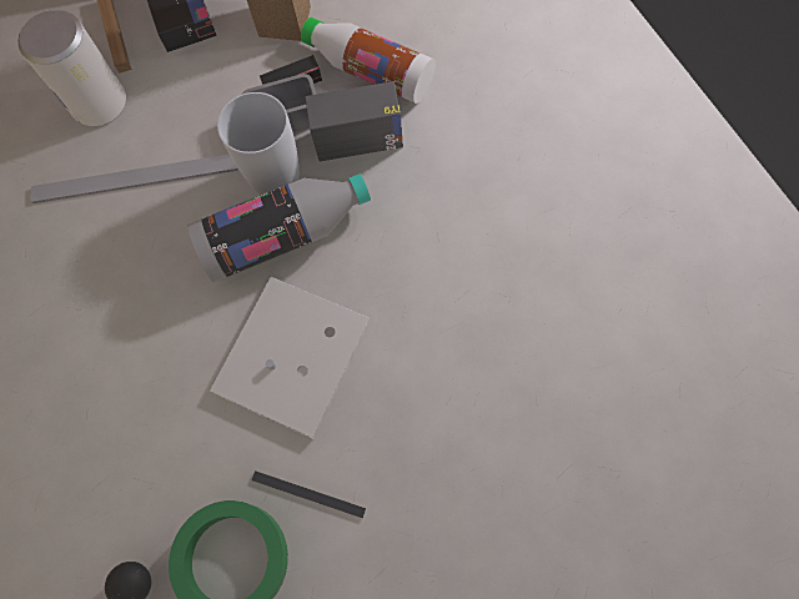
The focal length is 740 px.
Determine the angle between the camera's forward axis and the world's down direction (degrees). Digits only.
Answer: 19
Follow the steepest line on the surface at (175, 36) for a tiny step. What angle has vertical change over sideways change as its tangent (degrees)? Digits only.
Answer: 90
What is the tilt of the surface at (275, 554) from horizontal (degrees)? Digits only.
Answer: 1
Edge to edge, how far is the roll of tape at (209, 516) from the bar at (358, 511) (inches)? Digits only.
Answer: 0.8
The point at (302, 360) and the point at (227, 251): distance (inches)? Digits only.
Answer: 5.1
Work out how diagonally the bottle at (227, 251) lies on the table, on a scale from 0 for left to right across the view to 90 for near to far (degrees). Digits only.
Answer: 23
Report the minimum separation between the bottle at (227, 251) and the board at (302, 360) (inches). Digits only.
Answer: 0.6
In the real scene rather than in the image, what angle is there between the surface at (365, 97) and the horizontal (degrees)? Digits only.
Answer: 0
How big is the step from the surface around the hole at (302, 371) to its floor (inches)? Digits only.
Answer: 0.2
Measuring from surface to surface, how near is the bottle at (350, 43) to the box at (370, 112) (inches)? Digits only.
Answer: 0.5
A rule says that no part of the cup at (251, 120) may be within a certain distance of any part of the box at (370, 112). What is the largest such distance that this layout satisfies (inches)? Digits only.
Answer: 0.7
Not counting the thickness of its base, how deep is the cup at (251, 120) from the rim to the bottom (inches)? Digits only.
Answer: 4.0
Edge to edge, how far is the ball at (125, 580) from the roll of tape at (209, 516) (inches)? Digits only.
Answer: 0.7
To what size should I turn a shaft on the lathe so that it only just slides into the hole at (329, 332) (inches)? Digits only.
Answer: 0.4
